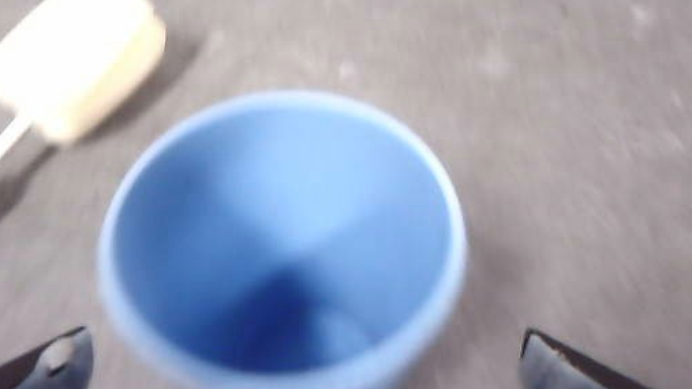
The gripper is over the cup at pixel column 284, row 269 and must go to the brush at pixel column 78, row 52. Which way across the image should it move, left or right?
left
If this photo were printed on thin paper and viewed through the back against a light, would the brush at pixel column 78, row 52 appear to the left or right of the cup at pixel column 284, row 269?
right
